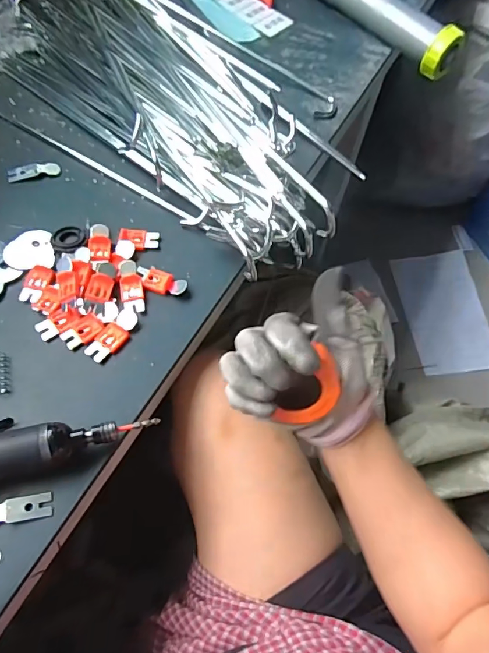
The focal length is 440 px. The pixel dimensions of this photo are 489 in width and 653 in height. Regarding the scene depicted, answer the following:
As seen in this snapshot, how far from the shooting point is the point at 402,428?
719 mm

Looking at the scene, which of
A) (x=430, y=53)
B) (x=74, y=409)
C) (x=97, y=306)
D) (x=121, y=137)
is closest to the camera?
(x=74, y=409)

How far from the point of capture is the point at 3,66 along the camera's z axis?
64.1 centimetres

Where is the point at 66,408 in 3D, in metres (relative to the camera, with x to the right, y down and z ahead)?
(-0.173, 0.080, 0.414)

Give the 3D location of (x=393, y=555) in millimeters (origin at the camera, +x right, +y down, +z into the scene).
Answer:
(119, 184, 340)

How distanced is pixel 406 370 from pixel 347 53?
0.71m

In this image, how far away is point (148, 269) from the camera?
49.5cm

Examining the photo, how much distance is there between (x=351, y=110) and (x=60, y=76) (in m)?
0.41

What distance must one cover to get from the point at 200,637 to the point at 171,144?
1.761 feet

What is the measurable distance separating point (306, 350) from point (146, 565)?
76.5 cm

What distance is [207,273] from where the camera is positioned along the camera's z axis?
1.660 ft

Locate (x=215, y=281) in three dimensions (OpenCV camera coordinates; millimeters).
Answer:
(-33, -49, 503)

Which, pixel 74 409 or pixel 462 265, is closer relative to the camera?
pixel 74 409

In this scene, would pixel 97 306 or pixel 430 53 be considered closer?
pixel 97 306

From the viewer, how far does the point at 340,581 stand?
0.43 meters

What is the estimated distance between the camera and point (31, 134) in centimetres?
58.6

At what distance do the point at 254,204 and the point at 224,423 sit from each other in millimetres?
243

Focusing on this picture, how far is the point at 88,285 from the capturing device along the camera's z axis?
1.520 feet

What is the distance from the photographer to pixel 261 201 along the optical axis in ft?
1.66

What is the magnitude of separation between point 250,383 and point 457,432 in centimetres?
54.8

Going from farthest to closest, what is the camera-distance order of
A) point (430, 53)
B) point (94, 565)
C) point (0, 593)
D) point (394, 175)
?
point (394, 175) > point (94, 565) > point (430, 53) > point (0, 593)

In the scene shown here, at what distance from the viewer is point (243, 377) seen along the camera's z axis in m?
0.30

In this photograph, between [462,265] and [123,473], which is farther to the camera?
[462,265]
